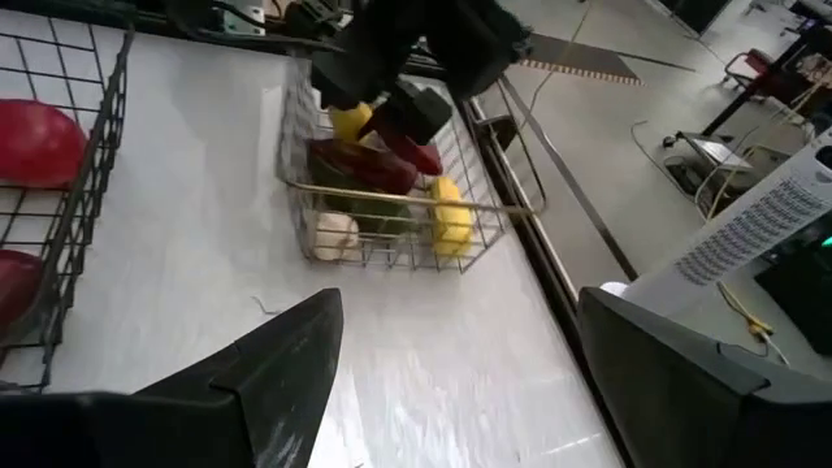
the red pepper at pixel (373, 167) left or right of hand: Left
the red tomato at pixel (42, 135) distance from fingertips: 39.4 cm
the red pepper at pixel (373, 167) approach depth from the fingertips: 33.8 cm
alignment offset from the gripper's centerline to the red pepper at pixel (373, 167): 5.9 cm left and 3.1 cm down
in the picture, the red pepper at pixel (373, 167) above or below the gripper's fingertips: Above
